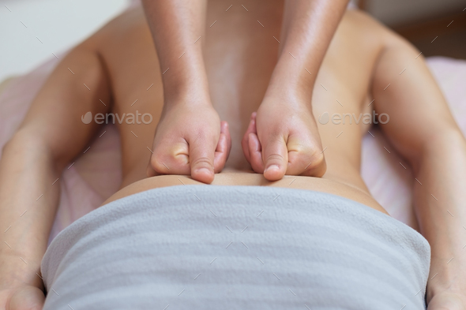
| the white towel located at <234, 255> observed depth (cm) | 68.2 |
